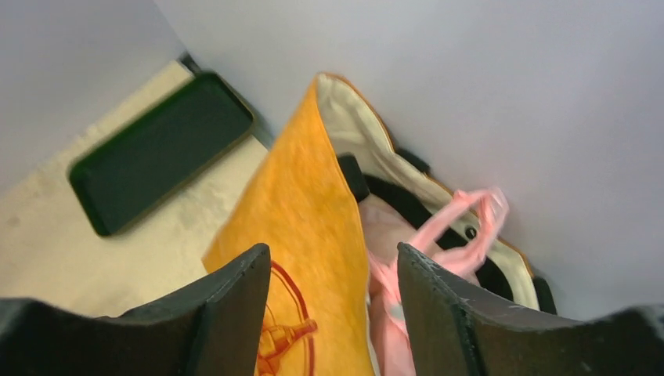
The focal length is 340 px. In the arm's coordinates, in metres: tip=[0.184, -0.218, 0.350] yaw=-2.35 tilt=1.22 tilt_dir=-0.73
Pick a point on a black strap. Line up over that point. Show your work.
Black strap: at (353, 177)
Spot straight below the gripper: (354, 282)
Offset right in the image ≈ 0.003 m
Offset up in the image ≈ 0.071 m
Image right, in the arm's axes = (cos(yaw), sin(yaw)) = (cos(-2.35), sin(-2.35)) = (-0.703, -0.711)
Image up, in the arm's axes = (-sin(yaw), cos(yaw)) = (0.711, -0.703)
Move = offset right * image right + offset up * image up = 0.003 * (-0.703, -0.711) + 0.071 * (0.711, -0.703) = (0.048, -0.052) m
Goal = tip + move = (0.184, -0.218) + (0.048, -0.052) = (0.232, -0.270) m
Distance to move = sqrt(0.048^2 + (-0.052)^2) = 0.071 m
Lined up to begin with (within 0.02 m)? 0.071 >= 0.02, so no
